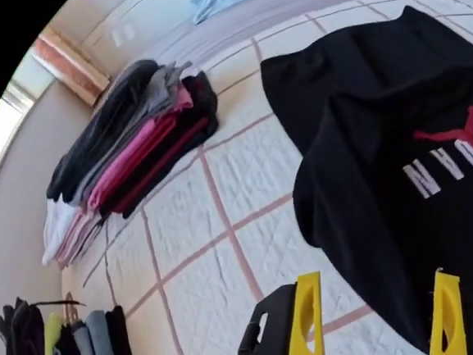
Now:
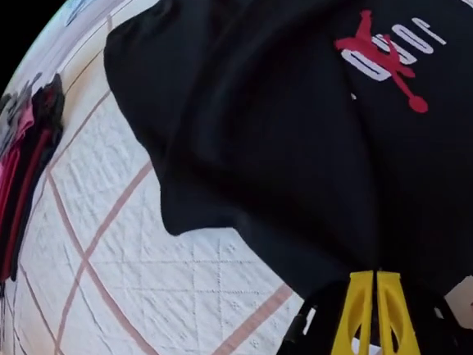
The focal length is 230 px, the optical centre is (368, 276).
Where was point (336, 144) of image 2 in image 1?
[444, 209]
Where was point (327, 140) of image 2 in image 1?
[439, 205]
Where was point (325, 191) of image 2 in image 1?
[432, 239]
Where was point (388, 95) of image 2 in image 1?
out of view
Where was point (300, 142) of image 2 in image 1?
[421, 202]
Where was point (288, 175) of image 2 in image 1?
[410, 222]
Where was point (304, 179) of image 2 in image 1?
[420, 227]
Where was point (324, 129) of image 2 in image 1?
[438, 197]
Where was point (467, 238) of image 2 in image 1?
out of view
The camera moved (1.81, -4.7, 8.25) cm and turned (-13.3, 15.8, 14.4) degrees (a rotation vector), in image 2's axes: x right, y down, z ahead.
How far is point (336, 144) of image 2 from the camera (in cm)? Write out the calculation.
Same point in image 1: (444, 209)
Lens distortion: too large to triangulate
Estimated depth ≈ 18.1 cm
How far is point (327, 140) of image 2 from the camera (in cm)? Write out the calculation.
Same point in image 1: (439, 205)
Lens distortion: too large to triangulate
Estimated depth ≈ 17.9 cm
